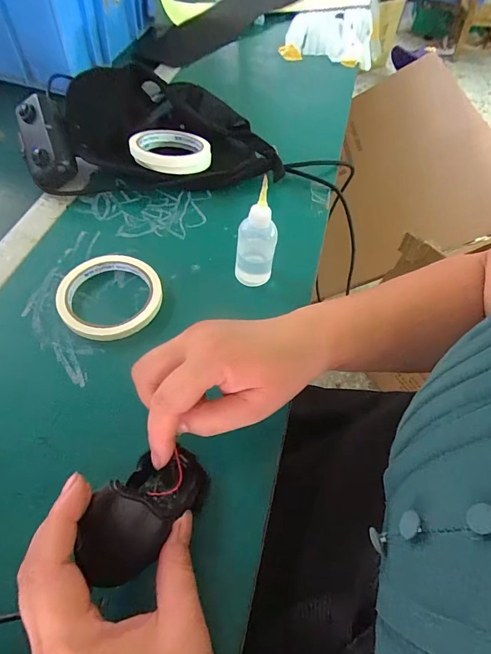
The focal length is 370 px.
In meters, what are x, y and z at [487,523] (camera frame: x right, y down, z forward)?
(0.095, 0.077, 0.144)

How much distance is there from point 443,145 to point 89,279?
1.153m

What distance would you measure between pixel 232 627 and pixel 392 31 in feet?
8.858

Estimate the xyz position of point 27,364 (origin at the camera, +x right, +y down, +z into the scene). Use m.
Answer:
(-0.190, 0.033, 0.322)

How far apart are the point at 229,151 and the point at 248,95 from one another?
0.357 metres

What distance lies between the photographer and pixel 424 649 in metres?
0.136

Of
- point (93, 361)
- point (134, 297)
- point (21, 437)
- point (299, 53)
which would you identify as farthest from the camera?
point (299, 53)

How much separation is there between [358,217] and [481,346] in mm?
980

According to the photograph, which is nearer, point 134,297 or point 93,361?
point 93,361

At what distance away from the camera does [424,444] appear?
0.622ft

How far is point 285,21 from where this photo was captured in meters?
0.743

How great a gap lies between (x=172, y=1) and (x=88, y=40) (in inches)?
13.02

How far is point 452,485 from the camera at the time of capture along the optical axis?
16.6cm

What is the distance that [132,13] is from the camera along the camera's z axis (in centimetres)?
65.8

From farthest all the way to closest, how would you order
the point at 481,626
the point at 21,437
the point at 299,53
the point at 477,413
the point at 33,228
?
the point at 299,53
the point at 33,228
the point at 21,437
the point at 477,413
the point at 481,626

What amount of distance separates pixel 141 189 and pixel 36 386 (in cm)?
26.2

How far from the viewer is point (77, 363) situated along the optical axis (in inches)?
12.79

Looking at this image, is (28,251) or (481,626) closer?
(481,626)

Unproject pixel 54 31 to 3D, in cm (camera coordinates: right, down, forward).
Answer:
(-26.1, -40.5, 50.6)

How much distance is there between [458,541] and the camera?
0.497 ft

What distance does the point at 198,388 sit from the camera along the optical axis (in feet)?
0.716

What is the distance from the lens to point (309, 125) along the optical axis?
0.875 m

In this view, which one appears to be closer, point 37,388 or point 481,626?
point 481,626
